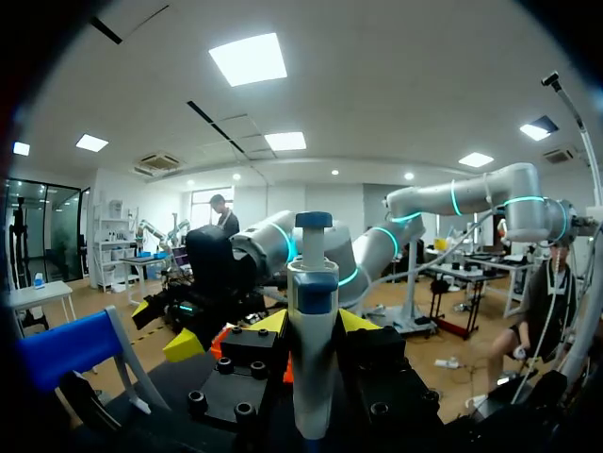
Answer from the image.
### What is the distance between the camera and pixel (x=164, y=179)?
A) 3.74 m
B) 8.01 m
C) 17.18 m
A)

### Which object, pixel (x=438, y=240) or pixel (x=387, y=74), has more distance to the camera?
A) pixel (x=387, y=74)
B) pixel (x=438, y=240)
B)

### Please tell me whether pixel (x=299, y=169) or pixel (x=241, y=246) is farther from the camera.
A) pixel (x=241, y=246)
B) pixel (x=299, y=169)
B)

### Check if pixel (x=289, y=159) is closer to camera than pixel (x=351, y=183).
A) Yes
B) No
A)

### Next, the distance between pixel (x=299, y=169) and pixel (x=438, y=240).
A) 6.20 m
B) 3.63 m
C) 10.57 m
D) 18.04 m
B)

